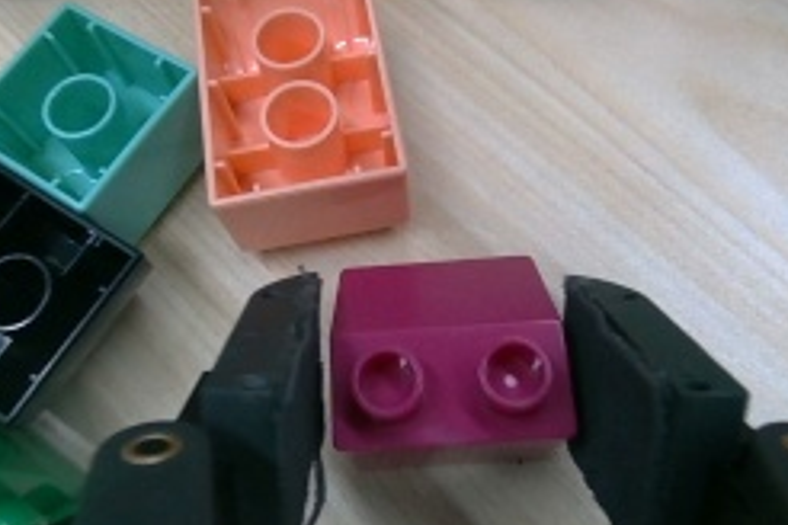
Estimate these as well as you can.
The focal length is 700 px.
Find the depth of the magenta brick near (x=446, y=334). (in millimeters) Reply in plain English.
The magenta brick near (x=446, y=334) lies at roughly 87 millimeters from the camera.

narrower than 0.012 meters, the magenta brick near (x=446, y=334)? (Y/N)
N

